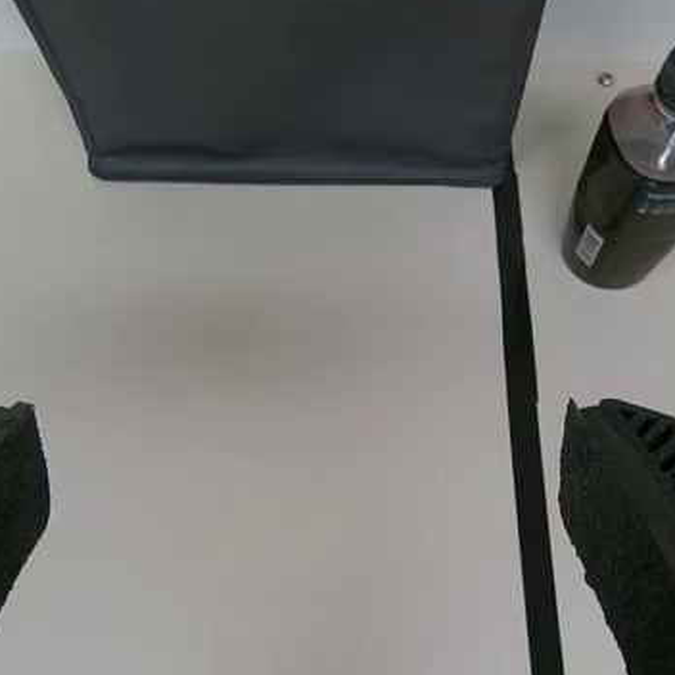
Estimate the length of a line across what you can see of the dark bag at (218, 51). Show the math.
Physical span ≈ 29.4 cm
Edges: (41, 51), (530, 51)
Span in the image = 530 - 41 = 489 px
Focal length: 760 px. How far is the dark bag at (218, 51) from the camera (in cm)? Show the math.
Depth = focal length × physical span / span in the image = 760 × 29.4 / 489 = 45.7 cm
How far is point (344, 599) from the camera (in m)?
0.423
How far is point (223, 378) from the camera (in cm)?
48.0
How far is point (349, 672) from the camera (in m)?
0.406
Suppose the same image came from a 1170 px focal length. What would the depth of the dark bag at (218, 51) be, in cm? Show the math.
Depth = focal length × physical span / span in the image = 1170 × 29.4 / 489 = 70.3 cm
